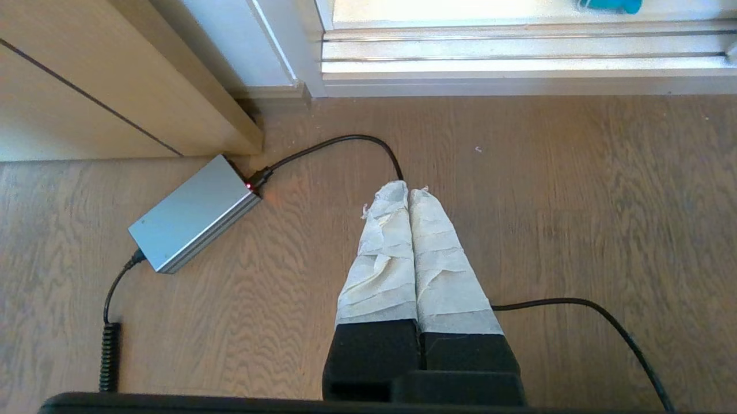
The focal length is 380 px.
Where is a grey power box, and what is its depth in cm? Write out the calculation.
Location: (175, 230)
Opposite edges: (145, 254), (241, 177)
Size in pixels = sqrt((241 - 145)**2 + (254 - 177)**2) = 123 px
True size ~ 21.7 cm
Distance from the camera = focal length * true size / size in pixels = 380 * 21.7 / 123 = 67.0 cm
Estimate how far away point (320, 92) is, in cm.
75.0
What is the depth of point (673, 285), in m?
0.631
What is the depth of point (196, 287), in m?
0.701
